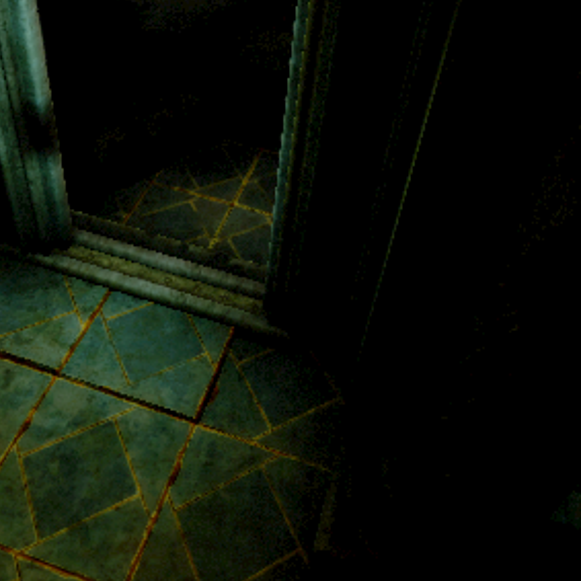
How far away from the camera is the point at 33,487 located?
4571mm

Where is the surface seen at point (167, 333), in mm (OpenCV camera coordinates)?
(-981, 286, 5338)

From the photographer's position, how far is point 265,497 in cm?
470

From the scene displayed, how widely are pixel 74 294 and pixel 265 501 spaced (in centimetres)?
222

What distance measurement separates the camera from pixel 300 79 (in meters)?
3.61

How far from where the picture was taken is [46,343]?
5.16 metres

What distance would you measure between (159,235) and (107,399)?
1818mm

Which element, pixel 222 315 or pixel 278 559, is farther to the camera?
pixel 222 315

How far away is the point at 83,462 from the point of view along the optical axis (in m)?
4.70

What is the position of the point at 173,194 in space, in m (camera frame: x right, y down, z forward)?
(-1.29, -1.09, 7.09)

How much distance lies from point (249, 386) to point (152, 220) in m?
2.43

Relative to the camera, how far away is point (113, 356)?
16.9ft

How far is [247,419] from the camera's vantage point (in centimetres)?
504

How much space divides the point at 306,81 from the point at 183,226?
3457 mm

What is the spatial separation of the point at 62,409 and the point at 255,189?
3.29m

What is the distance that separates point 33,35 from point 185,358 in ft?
8.55

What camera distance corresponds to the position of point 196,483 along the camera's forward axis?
4.70m

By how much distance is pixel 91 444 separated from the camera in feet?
15.7

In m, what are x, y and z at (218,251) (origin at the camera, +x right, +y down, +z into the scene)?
(-0.73, -0.44, 6.64)
